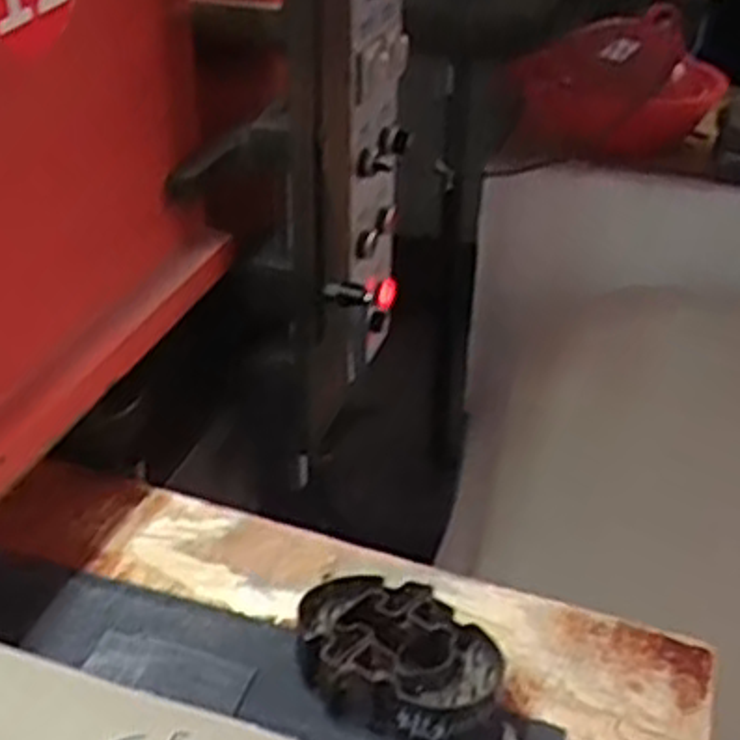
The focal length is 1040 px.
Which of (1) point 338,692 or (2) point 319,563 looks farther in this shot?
(2) point 319,563

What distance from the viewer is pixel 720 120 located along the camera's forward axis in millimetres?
2498

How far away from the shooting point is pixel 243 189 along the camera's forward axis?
35.43 inches

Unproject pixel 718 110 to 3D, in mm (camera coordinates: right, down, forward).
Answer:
(836, -623, 2534)

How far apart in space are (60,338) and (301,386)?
1.141 ft

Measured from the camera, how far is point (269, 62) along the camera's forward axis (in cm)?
93.4

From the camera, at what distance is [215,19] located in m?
0.95

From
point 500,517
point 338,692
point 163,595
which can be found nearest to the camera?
point 338,692

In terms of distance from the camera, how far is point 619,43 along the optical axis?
2213 mm

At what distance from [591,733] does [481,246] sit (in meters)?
1.76

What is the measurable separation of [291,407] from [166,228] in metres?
0.28

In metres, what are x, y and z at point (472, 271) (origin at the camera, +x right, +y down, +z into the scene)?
(0.234, -0.226, 2.396)

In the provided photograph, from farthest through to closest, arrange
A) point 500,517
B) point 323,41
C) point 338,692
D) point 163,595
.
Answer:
point 500,517 → point 323,41 → point 163,595 → point 338,692

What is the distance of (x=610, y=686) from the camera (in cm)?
67.9

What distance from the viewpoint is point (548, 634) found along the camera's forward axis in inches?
28.15

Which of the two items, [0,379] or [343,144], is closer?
[0,379]

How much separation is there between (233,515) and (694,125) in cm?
198.1

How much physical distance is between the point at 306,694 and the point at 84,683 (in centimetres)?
13.4

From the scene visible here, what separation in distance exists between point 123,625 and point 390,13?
651 mm

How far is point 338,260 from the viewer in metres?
1.01

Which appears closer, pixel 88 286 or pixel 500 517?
pixel 88 286

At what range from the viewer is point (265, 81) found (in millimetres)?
954

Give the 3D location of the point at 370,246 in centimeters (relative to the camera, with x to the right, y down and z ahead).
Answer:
(0.0, -12.8, 108.0)
